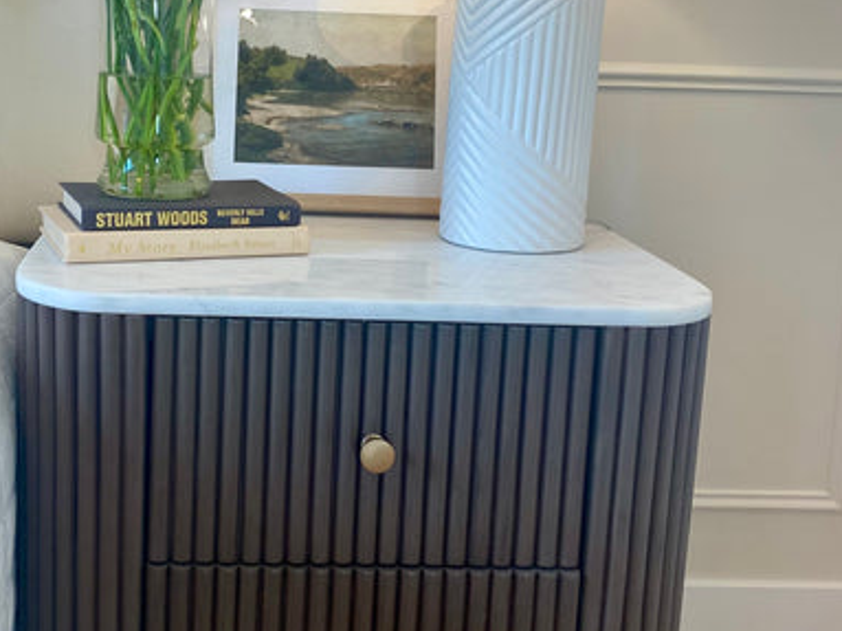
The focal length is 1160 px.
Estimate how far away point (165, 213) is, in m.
1.125
